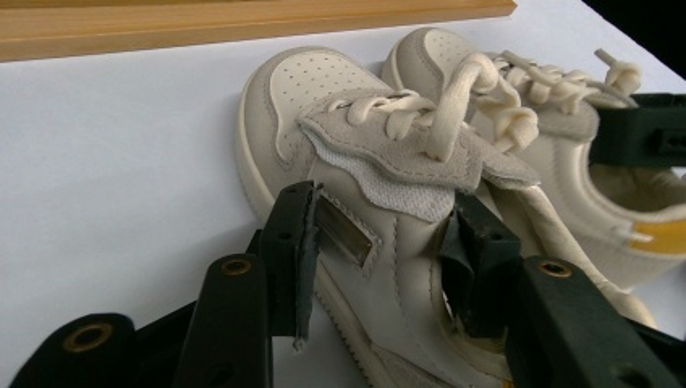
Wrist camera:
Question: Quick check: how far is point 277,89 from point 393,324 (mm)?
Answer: 88 mm

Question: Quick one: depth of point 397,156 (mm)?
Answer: 88 mm

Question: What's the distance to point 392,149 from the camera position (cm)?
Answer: 8.9 cm

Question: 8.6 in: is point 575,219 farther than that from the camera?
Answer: no

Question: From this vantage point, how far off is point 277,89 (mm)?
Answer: 127 mm

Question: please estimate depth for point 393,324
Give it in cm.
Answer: 8.5 cm

